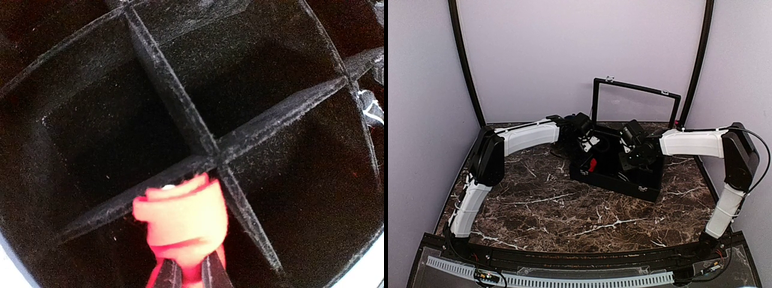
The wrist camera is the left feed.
Input: What distance separates the red sock at pixel column 183, row 225 from point column 68, row 157? [centimeters] Just the number.
Output: 9.1
Input: What distance separates point column 302, row 54 from point column 261, row 55? [centimeters] Just the number.
Output: 2.9
Input: What distance separates point column 270, row 201 from point column 236, row 52? [centimeters] Just the number.
Output: 10.9
Input: What distance separates point column 343, row 94 from point column 136, row 113? [centimeters] Just the number.
Output: 12.8
Input: depth of point column 136, row 113
[centimeters] Just the number.
Output: 12.4
